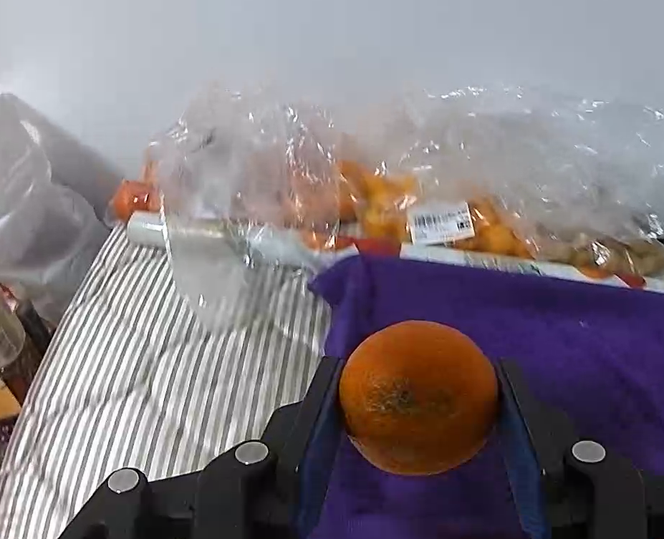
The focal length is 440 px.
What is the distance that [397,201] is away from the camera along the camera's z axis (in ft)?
1.26

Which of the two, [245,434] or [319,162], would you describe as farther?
[319,162]

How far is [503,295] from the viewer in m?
0.34

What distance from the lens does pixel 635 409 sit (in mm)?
274

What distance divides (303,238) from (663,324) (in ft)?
1.10

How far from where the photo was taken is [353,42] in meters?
0.38

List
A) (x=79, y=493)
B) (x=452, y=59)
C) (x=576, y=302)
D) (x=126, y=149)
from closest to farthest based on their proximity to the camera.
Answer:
(x=79, y=493) → (x=576, y=302) → (x=452, y=59) → (x=126, y=149)

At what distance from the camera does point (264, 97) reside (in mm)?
384

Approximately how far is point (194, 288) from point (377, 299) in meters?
0.15

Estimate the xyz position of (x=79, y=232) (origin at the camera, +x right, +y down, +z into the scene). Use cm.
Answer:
(-31.0, -4.0, 47.0)

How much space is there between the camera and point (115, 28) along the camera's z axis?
38.4 centimetres

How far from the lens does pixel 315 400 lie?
0.10 metres

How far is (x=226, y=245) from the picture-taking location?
1.186 ft

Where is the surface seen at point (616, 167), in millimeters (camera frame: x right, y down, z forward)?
(277, -102, 361)

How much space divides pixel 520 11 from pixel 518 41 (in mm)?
32

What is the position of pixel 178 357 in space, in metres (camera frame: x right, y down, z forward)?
(-0.116, 0.065, 0.311)

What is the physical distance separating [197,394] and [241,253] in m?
0.12

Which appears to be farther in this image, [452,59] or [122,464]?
[452,59]

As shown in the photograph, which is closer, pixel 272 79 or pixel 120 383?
pixel 120 383

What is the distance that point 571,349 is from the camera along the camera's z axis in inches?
12.59

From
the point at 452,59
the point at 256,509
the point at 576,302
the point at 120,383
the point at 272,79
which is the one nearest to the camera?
the point at 256,509

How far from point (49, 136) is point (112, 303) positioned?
0.997 feet

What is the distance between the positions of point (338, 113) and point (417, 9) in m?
0.13
